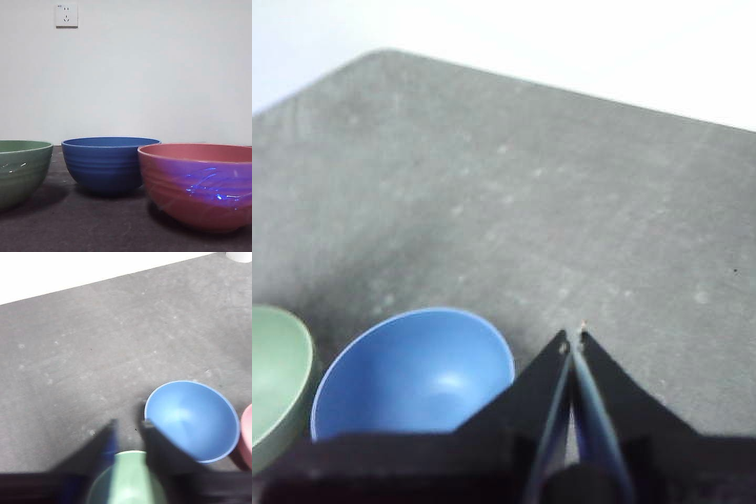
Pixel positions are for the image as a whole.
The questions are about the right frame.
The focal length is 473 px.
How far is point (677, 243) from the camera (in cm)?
56.1
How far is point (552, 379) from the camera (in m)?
0.098
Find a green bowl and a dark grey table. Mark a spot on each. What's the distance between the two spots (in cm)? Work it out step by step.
Green bowl: pixel (265, 379), depth ~ 43.8 cm
Dark grey table: pixel (701, 230), depth ~ 57.4 cm
Difference across the image ~ 46.2 cm
Depth difference = 57.4 - 43.8 = 13.6 cm
Total distance = sqrt(difference across the image**2 + depth difference**2) = sqrt(46.2**2 + 13.6**2) = 48.2 cm
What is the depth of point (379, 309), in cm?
50.6
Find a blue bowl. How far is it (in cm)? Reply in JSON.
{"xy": [412, 372], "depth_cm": 42.7}
